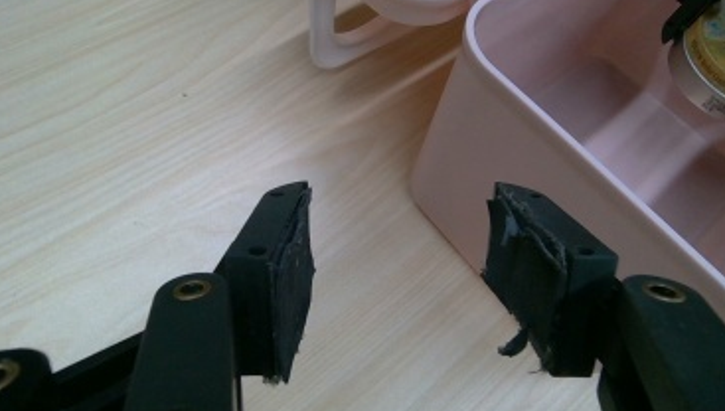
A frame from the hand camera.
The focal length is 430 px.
(1) From where this photo was taken, how far away is the surface at [135, 80]? Roughly is fine. Write numbers in words.
Solution: twenty-eight centimetres
(2) From where this photo was taken, how far away is the surface at [536, 85]? Roughly is fine. Write numbers in words.
Solution: thirty centimetres
(3) From where this photo was taken, how far away is the surface at [696, 125]? Roughly is fine. Write numbers in words.
Solution: thirty centimetres
(4) From where this photo was taken, how far away is the surface at [546, 323]? Roughly is fine. Write numbers in words.
Solution: eight centimetres
(5) From where this photo was taken, how far away is the surface at [447, 26]? Roughly is fine. Write numbers in words.
Solution: thirty-three centimetres
(6) From where this photo was taken, how far away is the surface at [540, 42]? Roughly is fine. Write numbers in words.
Solution: twenty-four centimetres
(7) Estimate how far from the lens the surface at [362, 123] is. Roughly is fine. Write numbers in words.
Solution: twenty-eight centimetres
(8) How distant is the surface at [536, 85] from the surface at [546, 323]? Roughly is fine. Write numbers in words.
Solution: twenty-six centimetres
